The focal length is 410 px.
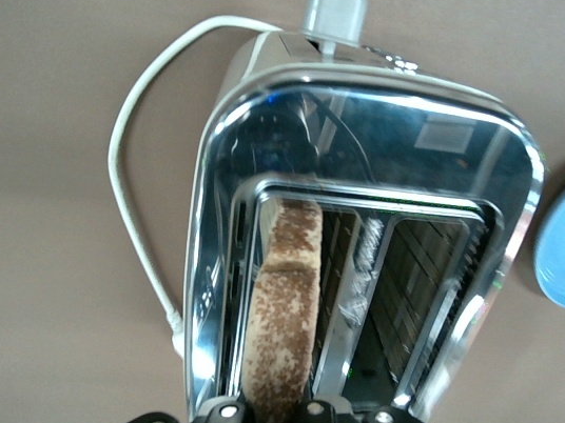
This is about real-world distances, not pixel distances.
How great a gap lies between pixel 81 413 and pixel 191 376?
356 millimetres

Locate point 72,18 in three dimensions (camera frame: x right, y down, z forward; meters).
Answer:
(-0.144, -0.133, 0.293)

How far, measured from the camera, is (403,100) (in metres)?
0.151

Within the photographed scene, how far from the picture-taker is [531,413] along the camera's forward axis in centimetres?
55.6

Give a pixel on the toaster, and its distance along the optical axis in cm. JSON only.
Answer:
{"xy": [429, 166], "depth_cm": 16.2}

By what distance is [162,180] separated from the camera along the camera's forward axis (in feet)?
1.155

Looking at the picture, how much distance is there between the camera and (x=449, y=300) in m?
0.202

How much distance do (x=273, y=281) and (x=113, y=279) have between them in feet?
1.016

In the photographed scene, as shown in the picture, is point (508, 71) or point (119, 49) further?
point (508, 71)

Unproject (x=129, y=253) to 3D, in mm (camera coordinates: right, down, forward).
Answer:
(-140, 39, 382)

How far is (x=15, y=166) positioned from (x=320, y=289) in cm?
27.9

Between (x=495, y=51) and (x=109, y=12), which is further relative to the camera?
(x=495, y=51)

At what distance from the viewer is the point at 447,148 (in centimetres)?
15.9

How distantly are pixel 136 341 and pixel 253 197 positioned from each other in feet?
1.096

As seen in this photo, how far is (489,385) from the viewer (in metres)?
0.518

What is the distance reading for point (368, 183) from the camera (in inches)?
6.48

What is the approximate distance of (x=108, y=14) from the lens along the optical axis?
29.3 cm

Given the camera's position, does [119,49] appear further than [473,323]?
Yes
